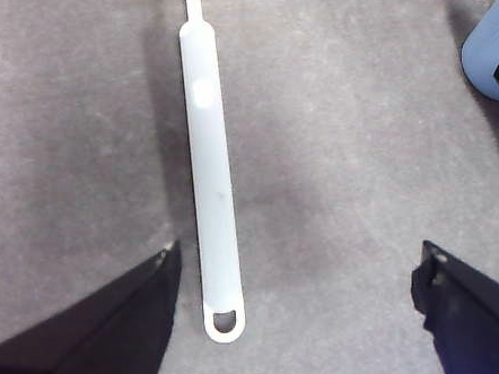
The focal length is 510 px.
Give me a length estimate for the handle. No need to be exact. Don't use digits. seventeen centimetres
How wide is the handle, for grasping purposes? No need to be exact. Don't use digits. two centimetres
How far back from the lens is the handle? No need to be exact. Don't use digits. twenty-four centimetres
